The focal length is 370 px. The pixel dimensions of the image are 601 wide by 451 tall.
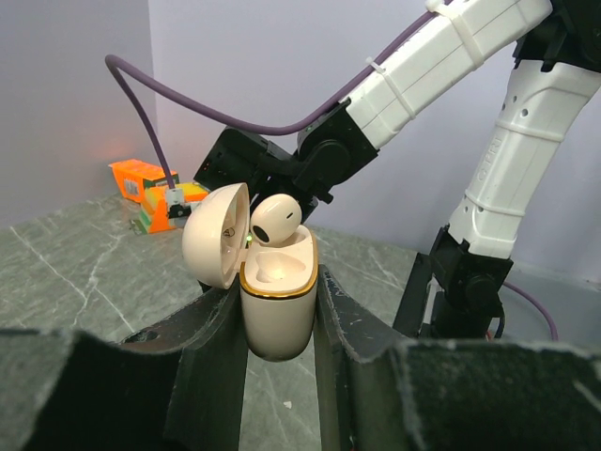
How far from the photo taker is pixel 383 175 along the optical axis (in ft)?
2.410

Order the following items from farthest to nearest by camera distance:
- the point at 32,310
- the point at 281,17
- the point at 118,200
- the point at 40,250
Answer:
the point at 118,200 → the point at 281,17 → the point at 40,250 → the point at 32,310

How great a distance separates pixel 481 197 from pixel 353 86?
177 mm

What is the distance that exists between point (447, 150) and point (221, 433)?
0.679 m

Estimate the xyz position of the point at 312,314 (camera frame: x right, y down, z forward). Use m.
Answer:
(0.004, 0.025, 0.108)

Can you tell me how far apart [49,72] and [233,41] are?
0.352 metres

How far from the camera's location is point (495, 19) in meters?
0.299

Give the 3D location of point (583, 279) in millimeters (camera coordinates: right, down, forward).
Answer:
(514, 93, 657)

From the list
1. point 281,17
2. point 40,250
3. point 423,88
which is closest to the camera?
point 423,88

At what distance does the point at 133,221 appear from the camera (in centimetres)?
73.9

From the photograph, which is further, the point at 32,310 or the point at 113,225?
the point at 113,225

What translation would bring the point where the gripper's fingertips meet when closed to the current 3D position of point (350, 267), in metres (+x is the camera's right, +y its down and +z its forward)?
(0.096, 0.051, 0.494)

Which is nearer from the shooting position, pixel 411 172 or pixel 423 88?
pixel 423 88

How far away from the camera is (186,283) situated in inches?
22.27

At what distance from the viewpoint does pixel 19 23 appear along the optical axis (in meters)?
0.611

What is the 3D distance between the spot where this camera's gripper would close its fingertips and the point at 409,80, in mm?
247

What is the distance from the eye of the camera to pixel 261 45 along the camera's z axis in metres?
0.737

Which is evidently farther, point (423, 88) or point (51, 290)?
point (51, 290)

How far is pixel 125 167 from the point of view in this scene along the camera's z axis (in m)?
0.827

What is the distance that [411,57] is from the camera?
0.313m

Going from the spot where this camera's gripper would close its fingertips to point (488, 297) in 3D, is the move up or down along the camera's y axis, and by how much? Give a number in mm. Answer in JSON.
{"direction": "down", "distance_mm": 59}

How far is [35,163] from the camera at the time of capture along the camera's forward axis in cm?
69.8

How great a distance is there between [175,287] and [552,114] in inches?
20.11

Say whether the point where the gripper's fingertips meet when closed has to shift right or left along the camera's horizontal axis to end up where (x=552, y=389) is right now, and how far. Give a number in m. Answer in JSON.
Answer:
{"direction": "right", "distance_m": 0.028}

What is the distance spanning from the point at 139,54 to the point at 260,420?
0.811 m

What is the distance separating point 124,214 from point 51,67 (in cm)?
30.0

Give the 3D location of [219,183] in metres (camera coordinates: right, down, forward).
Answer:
(-0.076, -0.042, 0.350)
